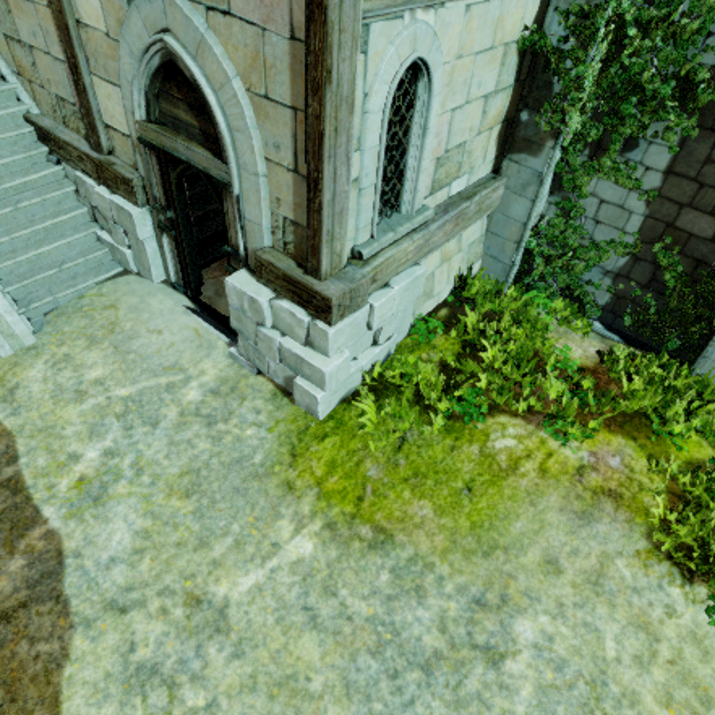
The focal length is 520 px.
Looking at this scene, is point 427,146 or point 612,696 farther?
point 427,146

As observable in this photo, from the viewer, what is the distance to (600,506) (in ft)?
19.4

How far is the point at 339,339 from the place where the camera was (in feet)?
19.8

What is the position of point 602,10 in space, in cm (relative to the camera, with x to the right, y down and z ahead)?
(289, -408, 607)

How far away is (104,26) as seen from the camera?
6103mm

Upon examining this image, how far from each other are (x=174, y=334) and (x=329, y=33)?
4943mm

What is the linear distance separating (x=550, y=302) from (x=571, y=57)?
138 inches

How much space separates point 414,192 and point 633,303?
4.11m

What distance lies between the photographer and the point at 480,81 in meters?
6.45

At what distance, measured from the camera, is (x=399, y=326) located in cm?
731

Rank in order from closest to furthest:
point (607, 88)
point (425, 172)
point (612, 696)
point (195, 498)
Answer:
point (612, 696), point (195, 498), point (425, 172), point (607, 88)

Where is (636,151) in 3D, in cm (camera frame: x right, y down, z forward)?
(385, -284, 710)

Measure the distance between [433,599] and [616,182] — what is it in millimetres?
6171

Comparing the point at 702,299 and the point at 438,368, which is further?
the point at 702,299

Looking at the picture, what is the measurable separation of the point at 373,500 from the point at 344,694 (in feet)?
6.44

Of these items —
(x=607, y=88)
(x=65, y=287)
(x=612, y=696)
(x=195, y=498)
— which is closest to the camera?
(x=612, y=696)

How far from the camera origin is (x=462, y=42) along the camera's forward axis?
5.73 metres

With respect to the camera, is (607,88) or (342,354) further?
(607,88)

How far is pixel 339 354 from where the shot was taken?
6164mm

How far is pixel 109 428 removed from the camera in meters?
6.55

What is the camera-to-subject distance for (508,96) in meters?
7.24

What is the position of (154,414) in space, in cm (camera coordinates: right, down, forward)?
(-262, 74, 676)

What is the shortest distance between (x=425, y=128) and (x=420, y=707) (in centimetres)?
588
